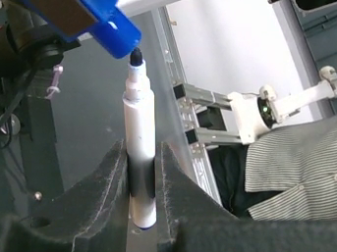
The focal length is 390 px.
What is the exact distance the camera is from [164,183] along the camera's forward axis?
3.88 inches

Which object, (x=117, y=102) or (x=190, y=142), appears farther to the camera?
(x=190, y=142)

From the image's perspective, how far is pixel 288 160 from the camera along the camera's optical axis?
102.7 centimetres

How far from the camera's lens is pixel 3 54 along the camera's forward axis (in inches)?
17.59

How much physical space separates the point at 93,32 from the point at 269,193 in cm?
104.1

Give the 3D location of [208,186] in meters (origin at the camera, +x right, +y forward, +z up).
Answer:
(0.090, 0.876, -0.135)

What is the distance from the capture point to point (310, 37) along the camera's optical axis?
189.5 cm

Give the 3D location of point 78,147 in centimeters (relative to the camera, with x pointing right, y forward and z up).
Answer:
(-13.5, 57.7, -3.2)

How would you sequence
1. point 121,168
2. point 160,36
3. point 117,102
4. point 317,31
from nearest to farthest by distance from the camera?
point 121,168 → point 117,102 → point 160,36 → point 317,31

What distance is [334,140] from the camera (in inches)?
38.17

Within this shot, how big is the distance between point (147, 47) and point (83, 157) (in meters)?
0.35

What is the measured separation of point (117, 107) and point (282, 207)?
0.56 meters

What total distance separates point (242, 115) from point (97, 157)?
1.856 feet

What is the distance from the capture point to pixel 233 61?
2.07 m

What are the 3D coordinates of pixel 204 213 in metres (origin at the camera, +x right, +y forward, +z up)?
(0.007, 0.080, -0.018)

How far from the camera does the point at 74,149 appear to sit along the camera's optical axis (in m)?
0.57

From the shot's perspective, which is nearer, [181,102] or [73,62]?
[73,62]

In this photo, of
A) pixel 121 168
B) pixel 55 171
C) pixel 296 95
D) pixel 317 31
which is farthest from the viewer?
pixel 317 31

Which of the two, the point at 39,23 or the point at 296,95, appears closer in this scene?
the point at 39,23

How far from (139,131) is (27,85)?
16.15 inches

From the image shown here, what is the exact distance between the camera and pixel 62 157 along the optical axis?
54.4 cm

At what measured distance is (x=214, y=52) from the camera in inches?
83.95

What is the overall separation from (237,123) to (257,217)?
0.26m
